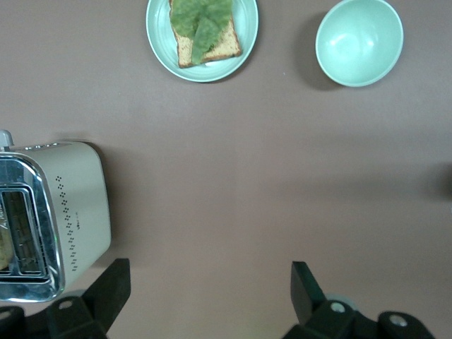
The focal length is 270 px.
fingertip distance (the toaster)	364 millimetres.
